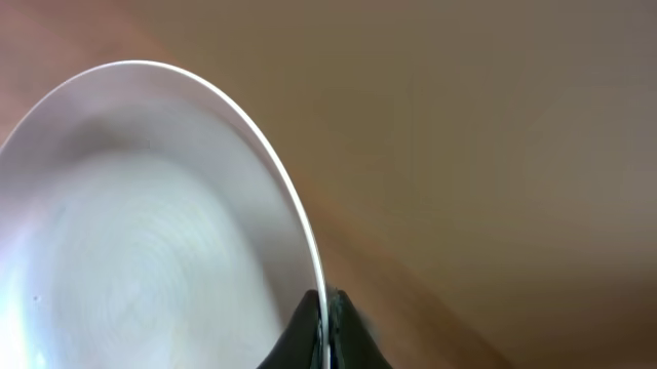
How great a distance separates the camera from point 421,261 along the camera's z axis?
0.713 meters

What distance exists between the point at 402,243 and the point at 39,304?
62.4 centimetres

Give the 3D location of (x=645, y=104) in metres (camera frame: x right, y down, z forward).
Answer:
(0.436, -0.108, 0.450)

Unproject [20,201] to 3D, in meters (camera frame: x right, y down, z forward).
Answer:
(-0.132, 0.008, 0.142)

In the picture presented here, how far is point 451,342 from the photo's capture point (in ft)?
2.320

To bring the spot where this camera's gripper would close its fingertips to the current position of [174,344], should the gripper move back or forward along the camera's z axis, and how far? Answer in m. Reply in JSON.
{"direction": "forward", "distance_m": 0.040}

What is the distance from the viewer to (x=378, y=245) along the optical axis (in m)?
0.716

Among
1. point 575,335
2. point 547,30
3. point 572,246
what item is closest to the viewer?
point 547,30

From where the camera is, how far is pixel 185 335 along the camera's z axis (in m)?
0.133

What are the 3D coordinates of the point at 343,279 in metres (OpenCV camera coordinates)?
(0.031, 0.168, 0.582)

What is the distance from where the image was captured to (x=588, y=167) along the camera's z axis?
1.698 ft

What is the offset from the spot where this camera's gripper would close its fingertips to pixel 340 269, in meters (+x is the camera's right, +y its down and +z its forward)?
(0.026, 0.117, 0.495)

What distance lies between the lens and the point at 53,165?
0.139m

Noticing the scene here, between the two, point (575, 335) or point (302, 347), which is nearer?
point (302, 347)

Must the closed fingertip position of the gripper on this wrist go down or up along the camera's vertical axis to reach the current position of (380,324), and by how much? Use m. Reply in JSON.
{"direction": "down", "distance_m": 0.213}

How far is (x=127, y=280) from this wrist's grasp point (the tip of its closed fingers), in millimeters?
98

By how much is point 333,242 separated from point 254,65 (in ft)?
1.120

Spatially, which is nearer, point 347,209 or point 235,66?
point 235,66

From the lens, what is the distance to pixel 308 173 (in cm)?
65.6

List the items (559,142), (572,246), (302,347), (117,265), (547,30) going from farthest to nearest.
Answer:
(572,246) > (559,142) > (547,30) > (117,265) > (302,347)

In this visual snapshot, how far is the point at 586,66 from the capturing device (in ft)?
1.453

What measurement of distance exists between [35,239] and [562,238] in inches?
28.44

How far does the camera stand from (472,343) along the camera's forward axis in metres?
0.766

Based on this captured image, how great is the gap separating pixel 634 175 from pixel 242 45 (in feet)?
2.127

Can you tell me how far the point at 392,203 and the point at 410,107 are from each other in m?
0.196

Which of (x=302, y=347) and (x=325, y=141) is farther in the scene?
(x=325, y=141)

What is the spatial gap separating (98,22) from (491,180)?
2.259 ft
